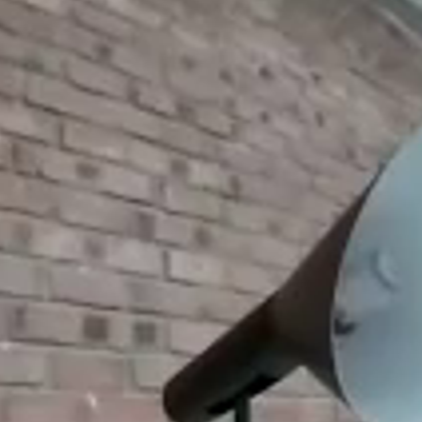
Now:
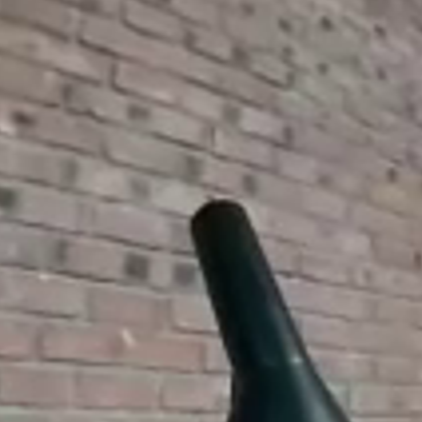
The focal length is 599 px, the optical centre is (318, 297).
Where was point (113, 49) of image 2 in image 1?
[59, 108]
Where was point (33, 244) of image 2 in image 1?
out of view
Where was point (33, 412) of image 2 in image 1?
out of view
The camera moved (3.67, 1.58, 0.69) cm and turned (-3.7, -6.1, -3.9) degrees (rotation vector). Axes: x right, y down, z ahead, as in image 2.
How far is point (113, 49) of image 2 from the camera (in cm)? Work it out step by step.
Same point in image 1: (59, 108)
Lens distortion: too large to triangulate
Depth ≈ 86.4 cm
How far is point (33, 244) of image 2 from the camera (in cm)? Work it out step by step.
Same point in image 1: out of view, so can't triangulate
Depth ≈ 74.8 cm
